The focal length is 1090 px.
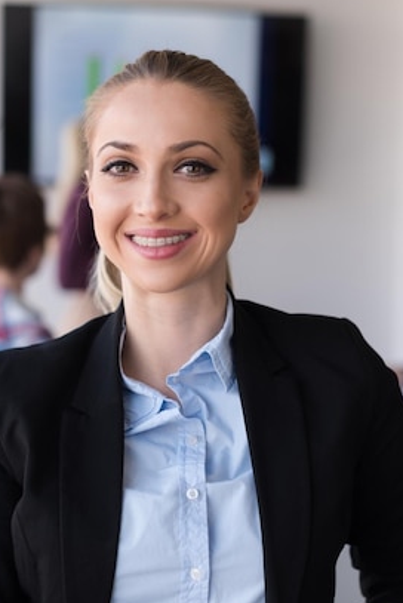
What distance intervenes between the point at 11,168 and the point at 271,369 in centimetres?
380

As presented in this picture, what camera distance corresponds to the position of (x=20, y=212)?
300 cm

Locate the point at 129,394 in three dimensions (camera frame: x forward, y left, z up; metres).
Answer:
(1.14, 0.08, -0.10)

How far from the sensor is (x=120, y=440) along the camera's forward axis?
1083 millimetres

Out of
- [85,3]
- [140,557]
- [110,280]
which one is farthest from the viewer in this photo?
[85,3]

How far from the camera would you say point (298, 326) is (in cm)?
121

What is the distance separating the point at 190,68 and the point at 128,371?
33cm

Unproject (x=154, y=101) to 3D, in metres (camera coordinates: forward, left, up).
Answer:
(1.12, 0.05, 0.20)

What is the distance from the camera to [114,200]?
1.13 m

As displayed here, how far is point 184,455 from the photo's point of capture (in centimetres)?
110

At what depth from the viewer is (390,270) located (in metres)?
5.16

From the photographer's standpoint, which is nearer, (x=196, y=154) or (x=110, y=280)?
(x=196, y=154)

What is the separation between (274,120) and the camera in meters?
4.99

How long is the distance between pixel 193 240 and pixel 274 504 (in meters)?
0.28

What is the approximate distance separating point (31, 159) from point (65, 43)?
1.72 feet

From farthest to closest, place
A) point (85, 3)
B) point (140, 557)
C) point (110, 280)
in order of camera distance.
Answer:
1. point (85, 3)
2. point (110, 280)
3. point (140, 557)

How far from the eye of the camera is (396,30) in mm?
5090

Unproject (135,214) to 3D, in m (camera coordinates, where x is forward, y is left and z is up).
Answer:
(1.13, 0.07, 0.09)

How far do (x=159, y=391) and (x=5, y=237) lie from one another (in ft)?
6.23

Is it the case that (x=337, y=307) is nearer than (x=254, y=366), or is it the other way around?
(x=254, y=366)

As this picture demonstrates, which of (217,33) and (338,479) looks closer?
(338,479)

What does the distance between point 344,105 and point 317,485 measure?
4176 millimetres

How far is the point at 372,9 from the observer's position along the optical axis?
5057mm
